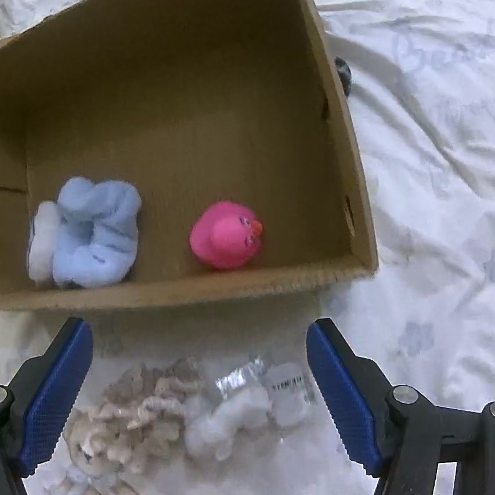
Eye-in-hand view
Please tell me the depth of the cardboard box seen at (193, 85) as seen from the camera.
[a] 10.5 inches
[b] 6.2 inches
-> a
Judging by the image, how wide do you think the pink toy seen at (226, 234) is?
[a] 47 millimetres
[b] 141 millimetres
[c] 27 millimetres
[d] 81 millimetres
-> a
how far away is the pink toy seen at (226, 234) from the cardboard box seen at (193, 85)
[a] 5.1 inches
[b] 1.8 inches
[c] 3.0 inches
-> a
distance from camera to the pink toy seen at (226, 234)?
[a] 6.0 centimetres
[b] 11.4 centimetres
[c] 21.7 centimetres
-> c
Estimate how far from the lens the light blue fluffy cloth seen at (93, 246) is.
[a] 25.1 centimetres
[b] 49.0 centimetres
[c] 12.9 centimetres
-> a
